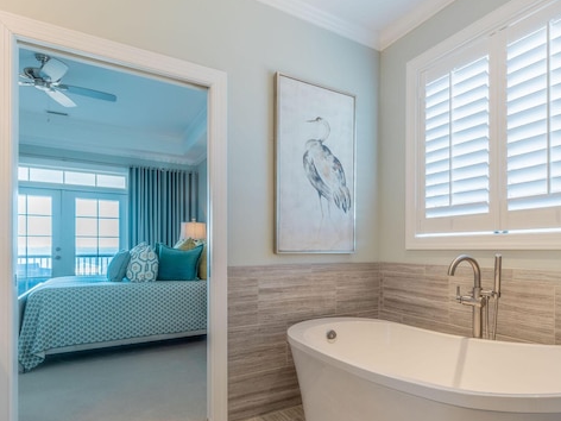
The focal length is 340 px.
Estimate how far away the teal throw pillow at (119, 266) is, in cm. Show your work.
Endpoints: (121, 250), (115, 281)
Physical size: about 35.2 cm
Apparent size = sqrt((121 - 115)^2 + (281 - 250)^2) = 32 px
Depth = focal length * physical size / apparent size = 340 * 35.2 / 32 = 374.0 cm
